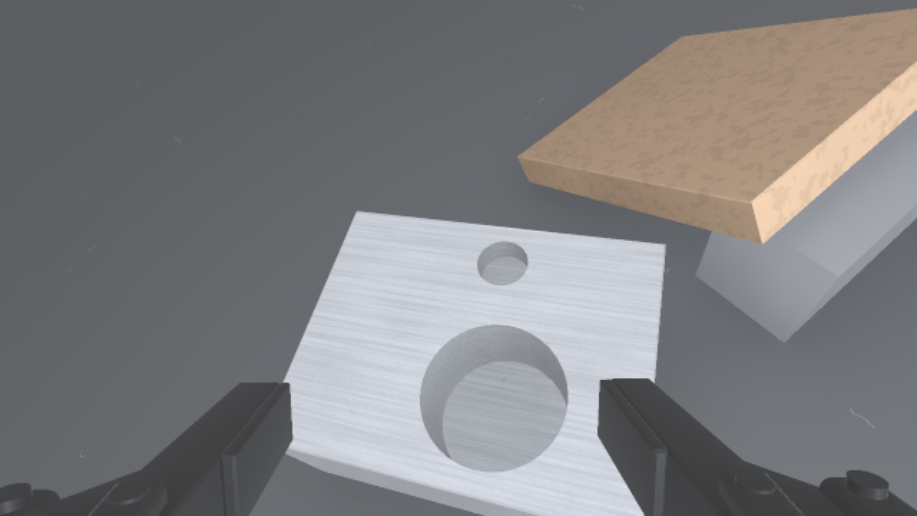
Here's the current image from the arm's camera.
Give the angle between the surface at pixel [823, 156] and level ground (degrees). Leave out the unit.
60
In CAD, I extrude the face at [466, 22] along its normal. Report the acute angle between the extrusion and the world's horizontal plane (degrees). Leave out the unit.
90
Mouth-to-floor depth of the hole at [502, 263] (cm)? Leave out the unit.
1.0
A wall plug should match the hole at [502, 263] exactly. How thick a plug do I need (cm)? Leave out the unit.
1.6
